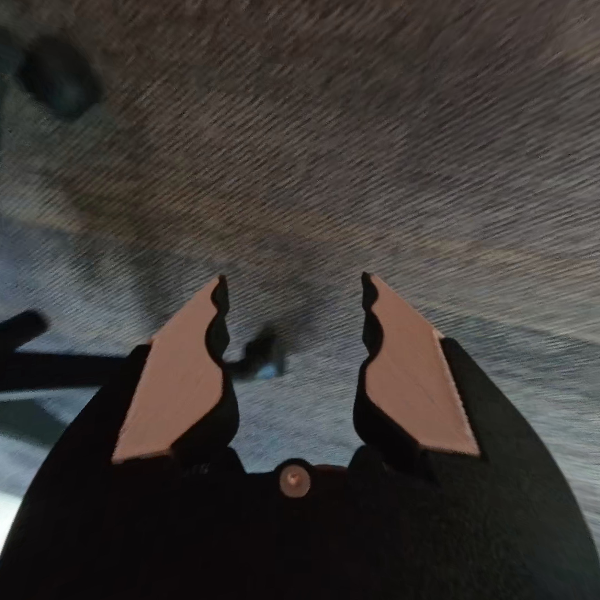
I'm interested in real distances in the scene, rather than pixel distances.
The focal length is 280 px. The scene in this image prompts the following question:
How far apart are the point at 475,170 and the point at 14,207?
60.2 centimetres

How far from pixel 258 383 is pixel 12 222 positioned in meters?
0.446

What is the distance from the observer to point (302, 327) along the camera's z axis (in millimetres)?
408

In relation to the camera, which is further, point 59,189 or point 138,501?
point 59,189

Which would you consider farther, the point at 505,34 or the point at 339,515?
the point at 505,34

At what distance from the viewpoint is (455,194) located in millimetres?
301

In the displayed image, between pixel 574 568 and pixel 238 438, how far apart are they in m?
0.593

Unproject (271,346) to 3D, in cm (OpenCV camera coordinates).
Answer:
(-4.2, 6.8, 39.9)

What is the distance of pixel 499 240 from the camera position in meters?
0.313

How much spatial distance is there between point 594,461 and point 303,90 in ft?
2.163

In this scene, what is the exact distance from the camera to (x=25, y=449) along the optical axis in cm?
72.2

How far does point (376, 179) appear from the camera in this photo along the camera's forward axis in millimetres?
307

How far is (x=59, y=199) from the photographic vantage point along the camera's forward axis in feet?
1.249

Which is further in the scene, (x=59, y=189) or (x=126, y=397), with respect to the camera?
(x=59, y=189)

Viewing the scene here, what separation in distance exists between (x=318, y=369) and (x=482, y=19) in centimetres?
41.9

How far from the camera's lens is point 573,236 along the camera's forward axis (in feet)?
0.982

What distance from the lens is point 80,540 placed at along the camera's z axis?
0.046 meters

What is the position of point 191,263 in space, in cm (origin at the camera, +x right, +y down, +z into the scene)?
(-15.4, -5.0, 39.1)

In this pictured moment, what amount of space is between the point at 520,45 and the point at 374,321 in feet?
1.026

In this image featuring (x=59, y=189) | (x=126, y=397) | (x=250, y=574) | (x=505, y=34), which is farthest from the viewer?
(x=59, y=189)

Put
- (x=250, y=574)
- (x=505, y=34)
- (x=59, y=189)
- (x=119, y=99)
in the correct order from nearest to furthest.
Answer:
(x=250, y=574) → (x=505, y=34) → (x=119, y=99) → (x=59, y=189)

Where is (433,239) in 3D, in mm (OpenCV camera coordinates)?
(154, -70, 324)

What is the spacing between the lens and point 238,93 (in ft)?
0.960
